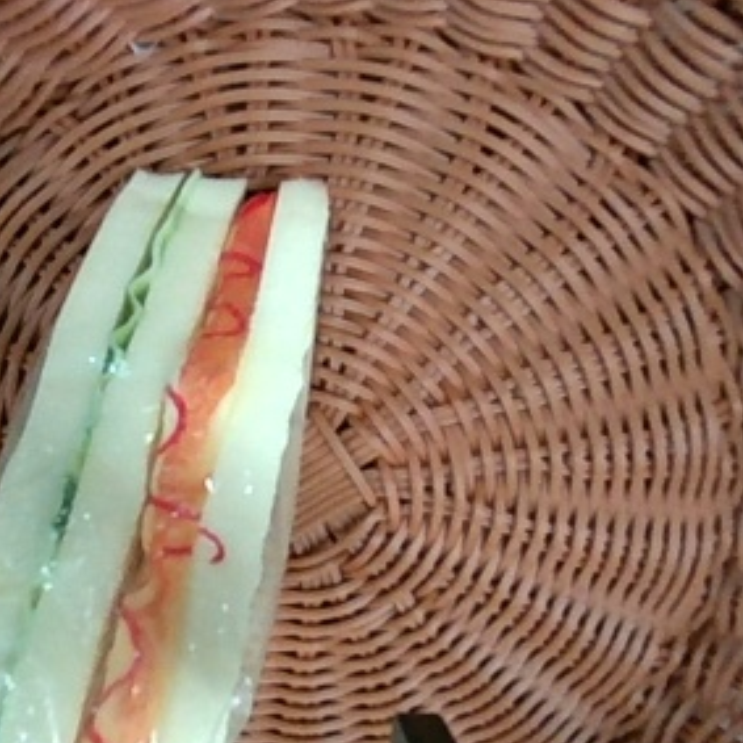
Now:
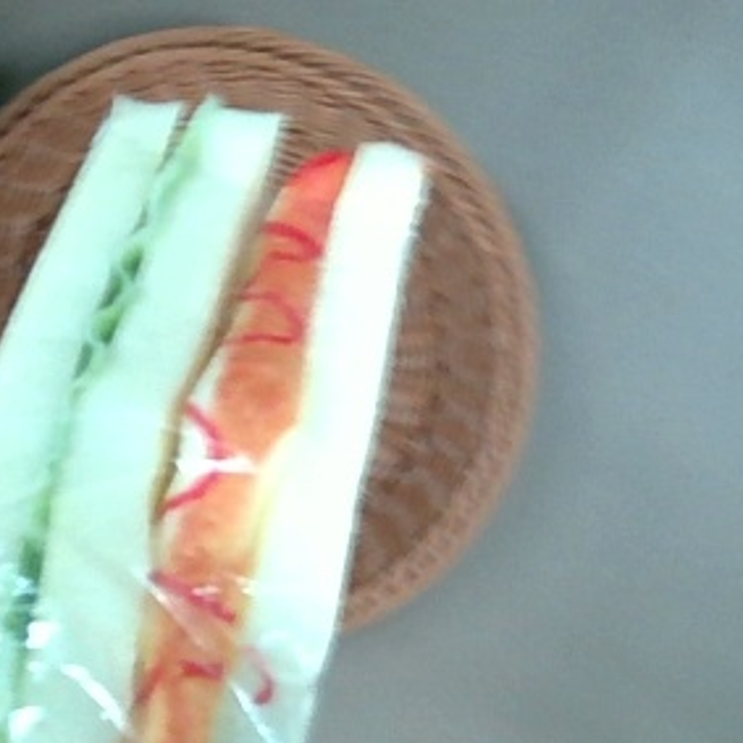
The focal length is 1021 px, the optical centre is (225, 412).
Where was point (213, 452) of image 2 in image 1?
moved
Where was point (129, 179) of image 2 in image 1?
moved
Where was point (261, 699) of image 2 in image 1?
moved
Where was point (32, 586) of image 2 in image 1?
moved
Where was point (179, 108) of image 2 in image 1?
moved
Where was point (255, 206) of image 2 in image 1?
moved
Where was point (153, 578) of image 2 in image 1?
moved
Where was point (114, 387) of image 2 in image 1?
moved
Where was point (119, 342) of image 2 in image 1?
moved
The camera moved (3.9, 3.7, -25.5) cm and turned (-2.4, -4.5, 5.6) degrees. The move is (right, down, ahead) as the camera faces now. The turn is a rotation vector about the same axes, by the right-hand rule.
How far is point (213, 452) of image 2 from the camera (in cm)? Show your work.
Same point in image 1: it moved, so can't triangulate
Depth by eye ≈ 13.0 cm
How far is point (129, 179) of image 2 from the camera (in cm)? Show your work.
Same point in image 1: it moved, so can't triangulate
Depth by eye ≈ 15.9 cm
